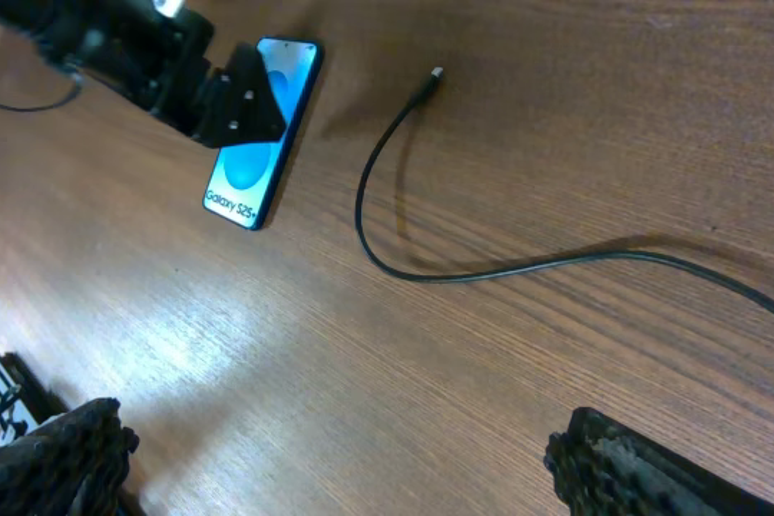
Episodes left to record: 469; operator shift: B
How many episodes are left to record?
469 episodes
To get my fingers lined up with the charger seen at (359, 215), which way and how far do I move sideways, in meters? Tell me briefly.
Around 0.007 m to the right.
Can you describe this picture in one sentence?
A black robot gripper is over a smartphone with a blue screen, and a black cable lies nearby on a brown wood-grain surface.
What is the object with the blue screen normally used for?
It is normally used for making calls, sending messages and running apps.
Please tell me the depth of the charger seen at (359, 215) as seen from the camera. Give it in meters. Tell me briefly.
Roughly 0.317 m.
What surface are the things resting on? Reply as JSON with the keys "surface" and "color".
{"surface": "wood-grain surface", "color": "brown"}
